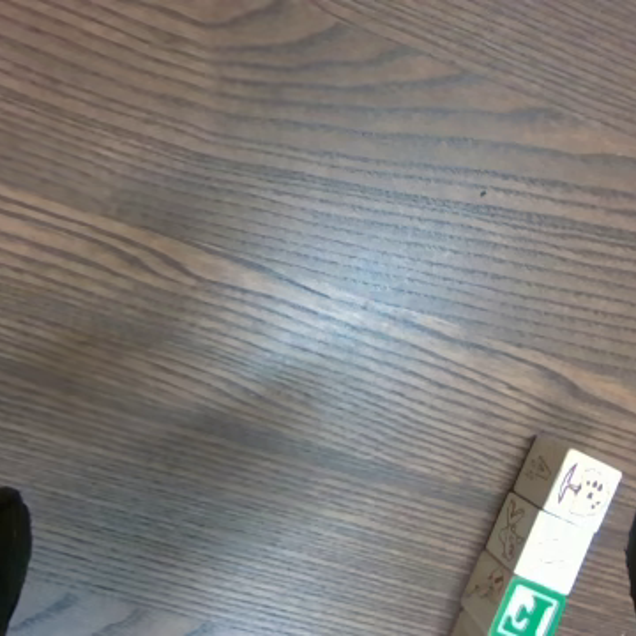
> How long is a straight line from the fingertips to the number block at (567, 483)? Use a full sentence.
From the fingertips, the distance to the number block at (567, 483) comes to 19.8 centimeters.
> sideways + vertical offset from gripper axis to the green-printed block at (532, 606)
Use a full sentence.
To face the green-printed block at (532, 606) head-on, the hand should translate 9.5 centimeters right and 15.3 centimeters down.
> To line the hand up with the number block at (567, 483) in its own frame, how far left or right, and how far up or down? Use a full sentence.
Aligning the claw with the number block at (567, 483) in the end effector's frame takes 11.1 centimeters right and 10.5 centimeters down.
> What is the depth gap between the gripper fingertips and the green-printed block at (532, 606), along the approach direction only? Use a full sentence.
The along-axis distance from the fingertips to the green-printed block at (532, 606) works out to 10.0 centimeters.
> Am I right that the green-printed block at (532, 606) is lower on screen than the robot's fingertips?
Yes.
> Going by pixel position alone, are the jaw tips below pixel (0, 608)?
No.
